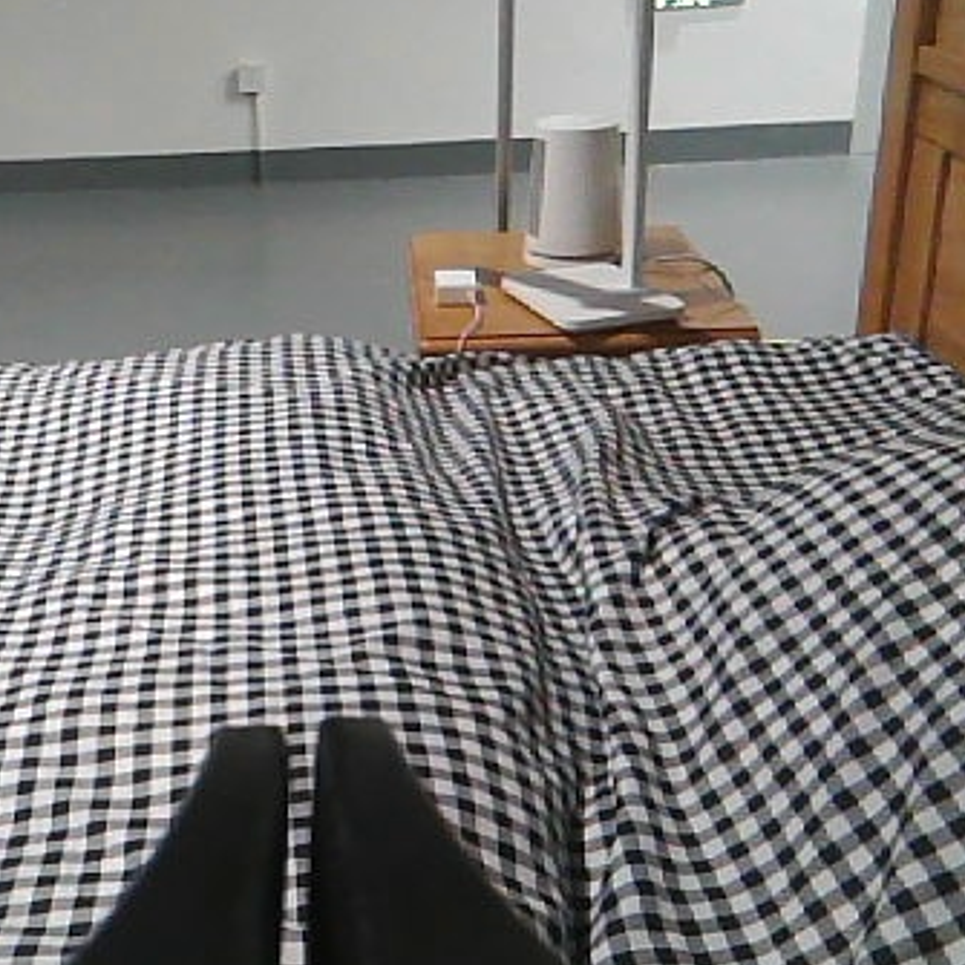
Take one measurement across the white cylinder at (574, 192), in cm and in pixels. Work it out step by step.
Real span ≈ 18.0 cm
Edge pixels: (574, 116), (574, 257)
Apparent span = 257 - 116 = 141 px
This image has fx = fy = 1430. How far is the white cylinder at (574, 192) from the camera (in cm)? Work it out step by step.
Depth = focal length * real span / apparent span = 1430 * 18.0 / 141 = 182.6 cm
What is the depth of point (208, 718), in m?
0.81
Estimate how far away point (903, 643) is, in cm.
78.0
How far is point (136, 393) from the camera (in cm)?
131.4
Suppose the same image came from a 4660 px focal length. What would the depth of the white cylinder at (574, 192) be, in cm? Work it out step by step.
Depth = focal length * real span / apparent span = 4660 * 18.0 / 141 = 594.9 cm
